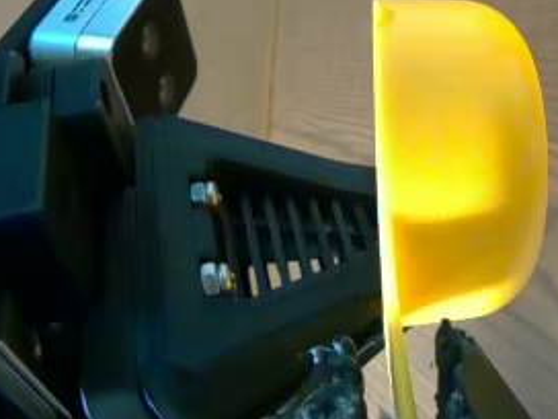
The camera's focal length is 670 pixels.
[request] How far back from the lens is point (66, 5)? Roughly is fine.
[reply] 7 in
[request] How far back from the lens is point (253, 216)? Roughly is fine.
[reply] 6 in
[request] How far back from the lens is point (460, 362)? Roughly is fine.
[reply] 3 in
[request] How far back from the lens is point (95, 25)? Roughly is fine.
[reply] 6 in
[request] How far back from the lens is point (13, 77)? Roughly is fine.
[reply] 5 in
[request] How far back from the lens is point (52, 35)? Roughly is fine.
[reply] 6 in
